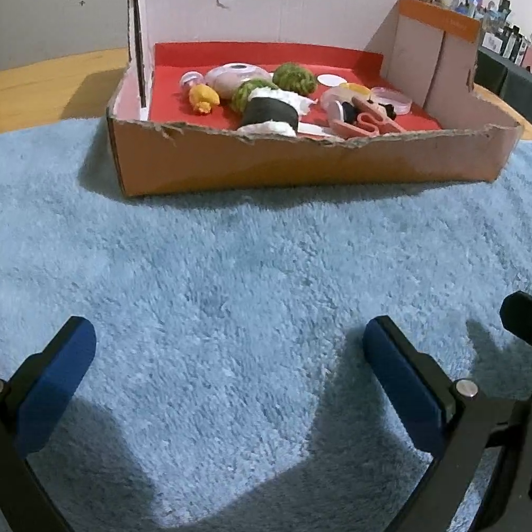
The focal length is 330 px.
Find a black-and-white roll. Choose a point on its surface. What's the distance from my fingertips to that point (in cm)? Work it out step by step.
Where the fingertips would meet: pixel (228, 310), depth ≈ 13.1 cm
Black-and-white roll: pixel (271, 110), depth ≈ 18.1 cm
Ahead = object depth - fingertip depth = 18.1 - 13.1 = 5.0 cm
Right of the fingertips ≈ 2.5 cm
Down from the fingertips ≈ -10.2 cm
Distance = sqrt(ahead^2 + right^2 + down^2) = sqrt(5.0^2 + 2.5^2 + (-10.2)^2) = 11.6 cm
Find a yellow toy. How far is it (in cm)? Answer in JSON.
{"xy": [203, 98], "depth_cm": 21.8}
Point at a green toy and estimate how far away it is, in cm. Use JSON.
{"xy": [291, 77], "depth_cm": 23.7}
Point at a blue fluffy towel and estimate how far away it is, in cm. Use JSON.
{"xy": [229, 411], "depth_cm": 9.6}
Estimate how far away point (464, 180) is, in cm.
19.2
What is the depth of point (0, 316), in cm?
11.1
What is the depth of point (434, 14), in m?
0.220
